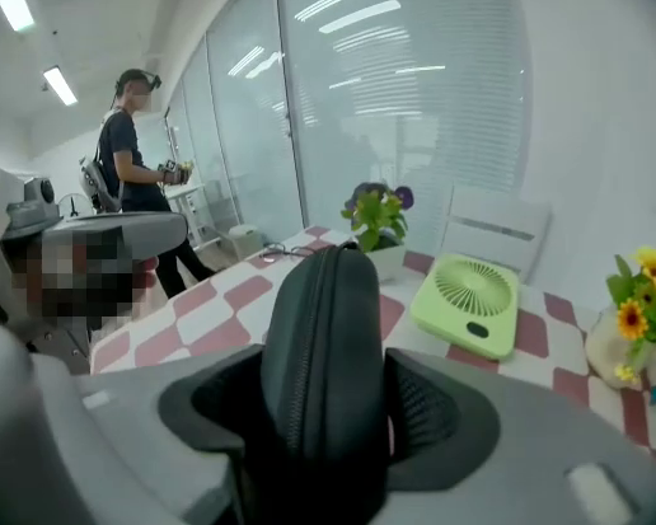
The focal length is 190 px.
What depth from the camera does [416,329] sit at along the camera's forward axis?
0.742 ft

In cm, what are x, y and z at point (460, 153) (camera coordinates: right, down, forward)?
(48.2, -39.0, 55.6)

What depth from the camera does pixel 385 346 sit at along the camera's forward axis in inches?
8.38

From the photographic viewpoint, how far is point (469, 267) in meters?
0.257

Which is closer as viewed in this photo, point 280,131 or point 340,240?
point 340,240

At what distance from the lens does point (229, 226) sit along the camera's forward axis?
90.97 inches

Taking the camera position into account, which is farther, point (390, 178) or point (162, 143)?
point (162, 143)

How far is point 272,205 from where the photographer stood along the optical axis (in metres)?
1.438

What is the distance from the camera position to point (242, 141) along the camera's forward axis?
4.352 ft

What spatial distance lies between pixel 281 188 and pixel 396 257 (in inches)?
46.93

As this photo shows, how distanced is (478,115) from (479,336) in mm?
723

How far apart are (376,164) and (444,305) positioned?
76.4cm

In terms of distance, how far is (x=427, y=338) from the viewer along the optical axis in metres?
0.213

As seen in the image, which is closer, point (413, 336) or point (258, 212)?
point (413, 336)

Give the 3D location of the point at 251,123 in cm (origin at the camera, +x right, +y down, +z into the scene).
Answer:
(-56.3, -101.6, 116.1)

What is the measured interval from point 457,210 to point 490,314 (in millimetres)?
533

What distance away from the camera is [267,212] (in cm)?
153.3

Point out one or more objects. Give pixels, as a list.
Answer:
- glasses case (324,337)
